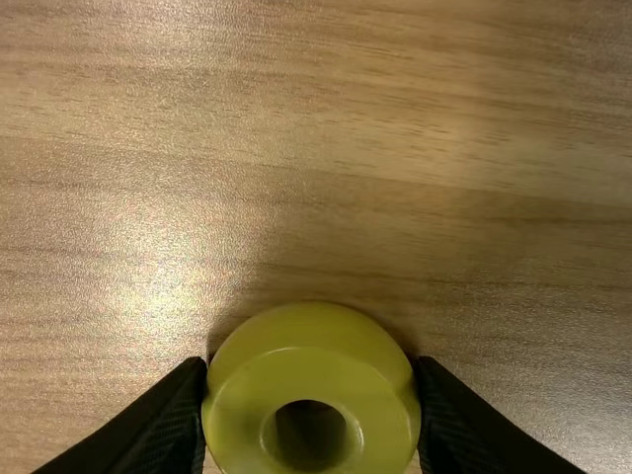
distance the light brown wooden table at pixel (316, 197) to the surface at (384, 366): 3.9 cm
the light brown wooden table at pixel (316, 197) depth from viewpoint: 8.6 cm
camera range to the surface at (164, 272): 9.2 cm
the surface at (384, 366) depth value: 7.8 cm
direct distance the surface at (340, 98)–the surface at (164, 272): 5.7 cm
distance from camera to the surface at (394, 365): 8.0 cm
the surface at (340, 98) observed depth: 8.0 cm
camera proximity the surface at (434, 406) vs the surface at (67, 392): the surface at (434, 406)
